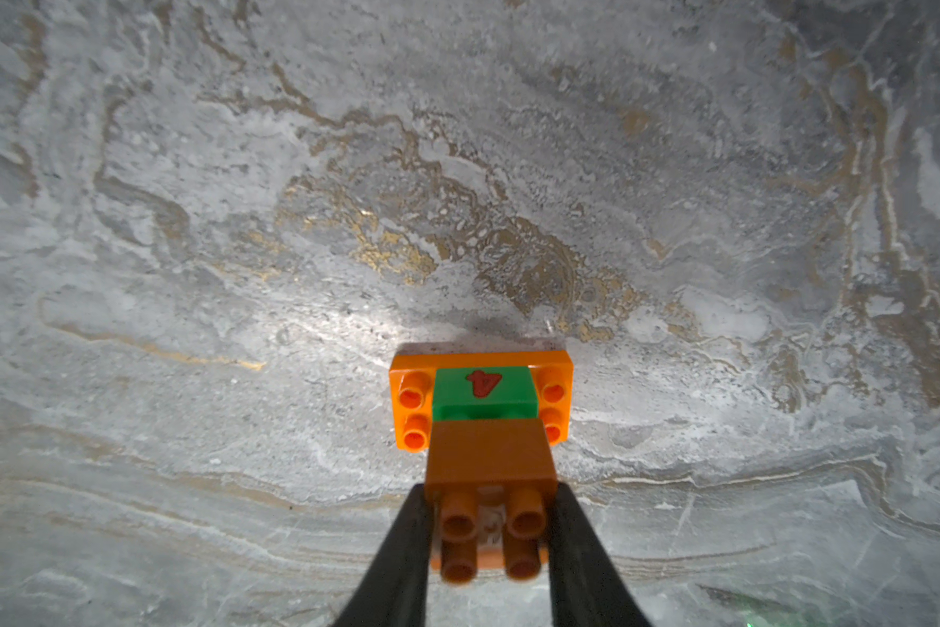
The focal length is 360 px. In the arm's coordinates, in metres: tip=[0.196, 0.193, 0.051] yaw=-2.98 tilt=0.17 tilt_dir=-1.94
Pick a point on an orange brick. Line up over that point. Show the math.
Orange brick: at (490, 453)
Where the gripper would land: (495, 505)
Offset right in the image ≈ -0.002 m
Offset up in the image ≈ 0.017 m
Image right, in the arm's axes = (cos(yaw), sin(yaw)) = (cos(-2.98), sin(-2.98)) = (-0.987, -0.161)
Image up, in the arm's axes = (-sin(yaw), cos(yaw)) = (0.161, -0.987)
Move = offset right * image right + offset up * image up = -0.002 * (-0.987, -0.161) + 0.017 * (0.161, -0.987) = (0.005, -0.016) m
Goal = tip + move = (0.196, 0.193) + (0.005, -0.016) = (0.201, 0.177) m
Distance to move = sqrt(0.005^2 + (-0.016)^2) = 0.017 m
Lined up before the move (within 0.02 m)? 0.017 < 0.02, so yes
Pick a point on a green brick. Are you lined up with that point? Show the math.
Green brick: at (485, 394)
Where the gripper would land: (495, 505)
Offset right in the image ≈ -0.002 m
Offset up in the image ≈ 0.020 m
Image right, in the arm's axes = (cos(yaw), sin(yaw)) = (cos(-2.98), sin(-2.98)) = (-0.987, -0.161)
Image up, in the arm's axes = (-sin(yaw), cos(yaw)) = (0.161, -0.987)
Move = offset right * image right + offset up * image up = -0.002 * (-0.987, -0.161) + 0.020 * (0.161, -0.987) = (0.005, -0.019) m
Goal = tip + move = (0.196, 0.193) + (0.005, -0.019) = (0.201, 0.174) m
Distance to move = sqrt(0.005^2 + (-0.019)^2) = 0.01965 m
Lined up (within 0.02 m)? 0.01965 < 0.02, so yes
